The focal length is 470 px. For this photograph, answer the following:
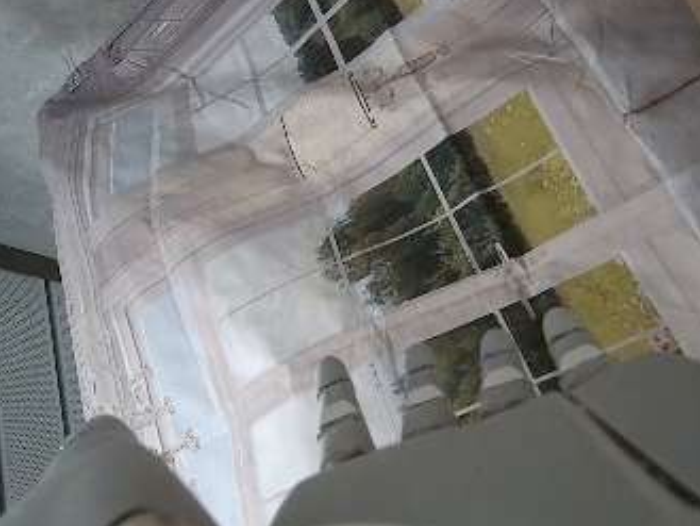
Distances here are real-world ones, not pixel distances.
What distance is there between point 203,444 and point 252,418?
9.0 centimetres

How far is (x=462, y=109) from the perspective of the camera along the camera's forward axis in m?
0.553

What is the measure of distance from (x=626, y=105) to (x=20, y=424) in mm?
1509

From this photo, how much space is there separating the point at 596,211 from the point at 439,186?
0.531 ft

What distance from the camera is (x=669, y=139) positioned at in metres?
0.460

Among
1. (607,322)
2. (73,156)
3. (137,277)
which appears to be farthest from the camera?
(73,156)

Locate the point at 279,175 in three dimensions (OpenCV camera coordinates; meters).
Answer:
(-0.091, -0.102, 0.635)

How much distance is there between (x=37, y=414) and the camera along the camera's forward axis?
1322 mm

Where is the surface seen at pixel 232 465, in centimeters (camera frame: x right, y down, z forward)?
(-12.8, 20.4, 50.3)

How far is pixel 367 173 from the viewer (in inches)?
23.00

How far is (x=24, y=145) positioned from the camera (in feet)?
3.925

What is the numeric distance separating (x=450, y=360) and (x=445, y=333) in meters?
0.027

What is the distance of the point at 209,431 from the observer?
537 millimetres

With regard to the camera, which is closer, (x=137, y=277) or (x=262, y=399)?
(x=262, y=399)

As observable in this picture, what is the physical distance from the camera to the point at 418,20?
2.094ft

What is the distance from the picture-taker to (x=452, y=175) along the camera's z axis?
53.5 cm

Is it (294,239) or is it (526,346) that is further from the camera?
(294,239)

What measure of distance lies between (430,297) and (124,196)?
0.476m

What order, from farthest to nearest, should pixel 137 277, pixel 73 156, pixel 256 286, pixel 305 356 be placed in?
pixel 73 156
pixel 137 277
pixel 256 286
pixel 305 356

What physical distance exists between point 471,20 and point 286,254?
345 millimetres

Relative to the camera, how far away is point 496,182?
51.5cm

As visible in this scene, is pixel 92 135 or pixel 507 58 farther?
pixel 92 135

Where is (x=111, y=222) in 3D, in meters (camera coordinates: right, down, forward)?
(-0.338, -0.050, 0.689)
